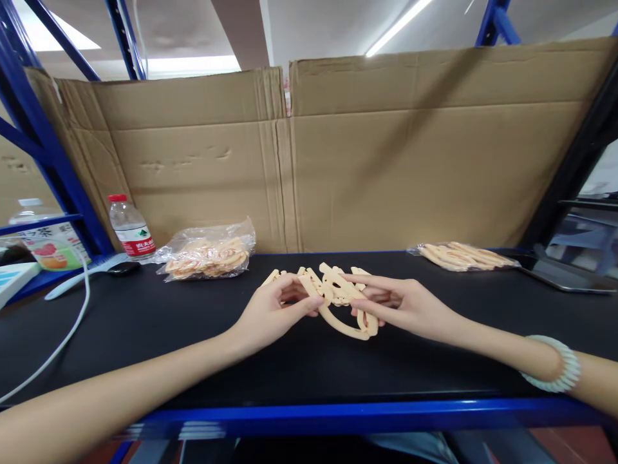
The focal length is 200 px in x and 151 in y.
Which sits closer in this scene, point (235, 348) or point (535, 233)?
point (235, 348)

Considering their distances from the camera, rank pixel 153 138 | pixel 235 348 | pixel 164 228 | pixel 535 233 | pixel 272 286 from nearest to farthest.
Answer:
pixel 235 348 → pixel 272 286 → pixel 153 138 → pixel 164 228 → pixel 535 233

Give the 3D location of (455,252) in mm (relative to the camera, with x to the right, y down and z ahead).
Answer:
(355, 66, 537)

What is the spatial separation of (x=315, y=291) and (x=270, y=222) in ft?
1.086

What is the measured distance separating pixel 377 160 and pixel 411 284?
37.1cm

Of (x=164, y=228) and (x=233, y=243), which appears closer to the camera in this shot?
(x=233, y=243)

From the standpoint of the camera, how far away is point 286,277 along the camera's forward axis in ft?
0.850

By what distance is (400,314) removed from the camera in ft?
0.757

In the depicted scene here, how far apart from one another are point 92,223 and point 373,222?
2.325ft

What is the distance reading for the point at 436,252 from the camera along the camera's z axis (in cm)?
54.5

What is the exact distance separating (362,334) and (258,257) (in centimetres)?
36.0

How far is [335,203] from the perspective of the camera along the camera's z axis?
0.512 meters

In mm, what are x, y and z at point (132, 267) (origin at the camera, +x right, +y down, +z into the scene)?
(-421, 114, 449)

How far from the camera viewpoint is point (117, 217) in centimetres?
43.1

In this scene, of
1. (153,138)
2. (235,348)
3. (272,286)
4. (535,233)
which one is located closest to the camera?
(235,348)

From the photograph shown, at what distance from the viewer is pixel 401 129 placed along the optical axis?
0.448 meters

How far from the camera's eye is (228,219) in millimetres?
530

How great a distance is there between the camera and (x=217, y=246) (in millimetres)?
489

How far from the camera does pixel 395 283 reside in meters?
0.244

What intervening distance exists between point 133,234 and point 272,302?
44.2cm

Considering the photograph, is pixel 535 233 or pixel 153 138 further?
pixel 535 233

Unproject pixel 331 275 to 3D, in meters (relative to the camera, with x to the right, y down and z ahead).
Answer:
(0.027, 0.075, 0.268)

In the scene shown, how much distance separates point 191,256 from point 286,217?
0.255m
